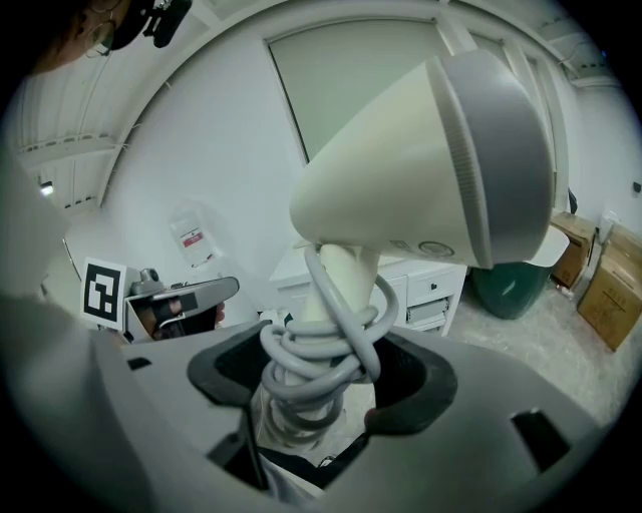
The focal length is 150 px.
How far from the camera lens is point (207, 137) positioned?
2.739 feet

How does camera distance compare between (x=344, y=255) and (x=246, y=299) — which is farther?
(x=246, y=299)

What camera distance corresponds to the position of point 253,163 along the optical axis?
2.997ft

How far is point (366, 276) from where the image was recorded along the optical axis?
0.097 metres

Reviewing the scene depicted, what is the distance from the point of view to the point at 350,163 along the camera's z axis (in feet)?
0.229

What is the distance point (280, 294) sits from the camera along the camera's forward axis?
724mm

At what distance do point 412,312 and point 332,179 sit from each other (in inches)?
36.74

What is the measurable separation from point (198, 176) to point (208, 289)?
138.8 cm

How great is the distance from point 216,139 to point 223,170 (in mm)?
258

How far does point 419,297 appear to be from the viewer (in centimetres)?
67.6

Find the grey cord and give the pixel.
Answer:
(322, 345)

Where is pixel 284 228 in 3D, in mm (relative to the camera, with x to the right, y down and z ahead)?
(-265, -185, 1102)

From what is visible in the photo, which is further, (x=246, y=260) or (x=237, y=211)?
(x=246, y=260)

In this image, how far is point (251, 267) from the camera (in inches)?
50.86

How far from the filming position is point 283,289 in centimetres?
70.6

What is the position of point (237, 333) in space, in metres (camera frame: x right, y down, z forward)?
(-0.051, 0.049, 0.080)

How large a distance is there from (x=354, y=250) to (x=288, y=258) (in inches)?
33.05

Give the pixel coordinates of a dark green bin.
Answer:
[517, 285]

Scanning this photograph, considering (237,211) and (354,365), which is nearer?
(354,365)
